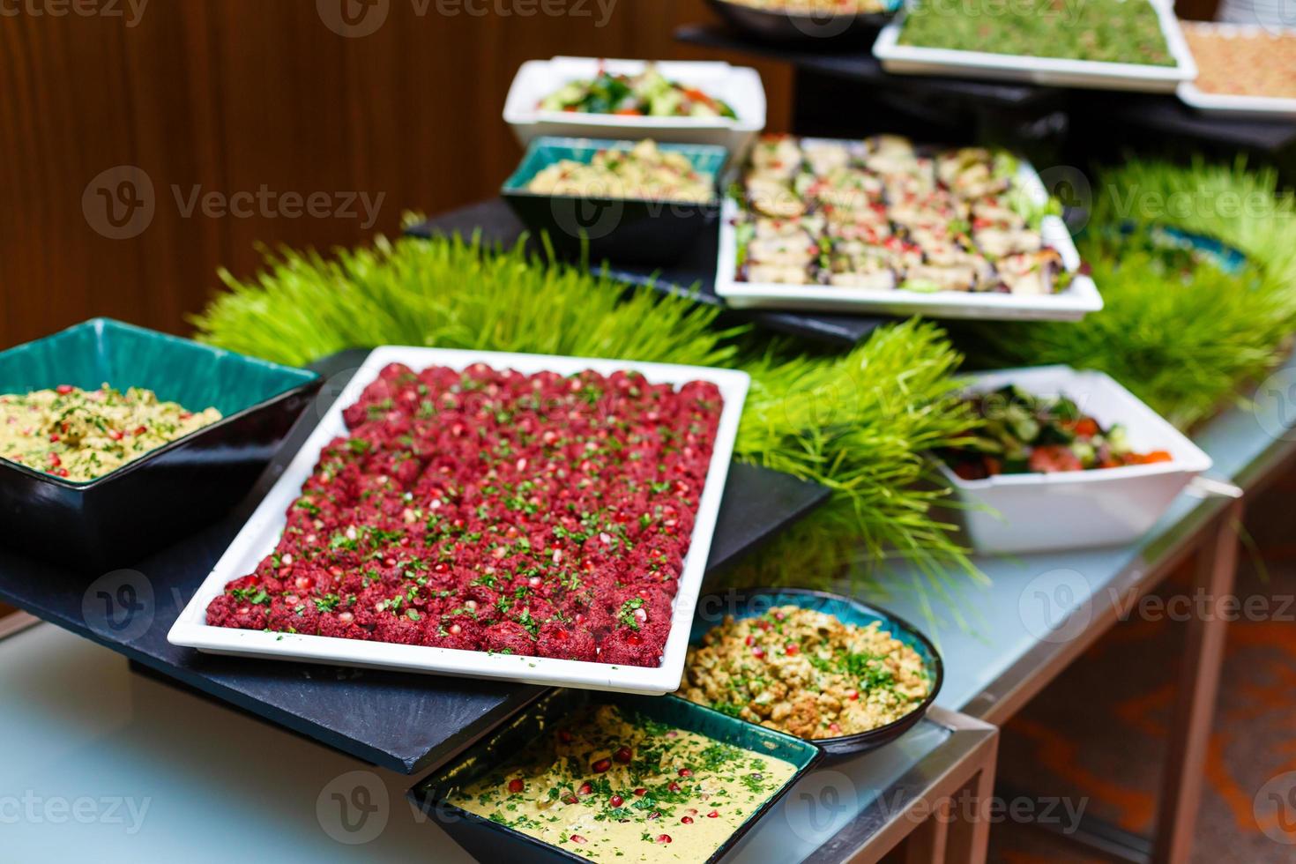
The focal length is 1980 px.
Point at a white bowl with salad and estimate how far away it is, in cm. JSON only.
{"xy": [1063, 463], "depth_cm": 186.0}
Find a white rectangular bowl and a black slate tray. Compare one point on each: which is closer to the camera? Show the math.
White rectangular bowl: at (447, 657), depth ≈ 142.0 cm
Black slate tray: at (666, 280), depth ≈ 191.7 cm
Depths: 142.0 < 191.7
Closer: white rectangular bowl
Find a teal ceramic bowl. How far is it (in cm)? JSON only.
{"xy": [845, 614], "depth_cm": 164.7}
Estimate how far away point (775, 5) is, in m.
2.183
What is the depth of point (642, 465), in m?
1.638
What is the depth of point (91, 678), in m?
1.633
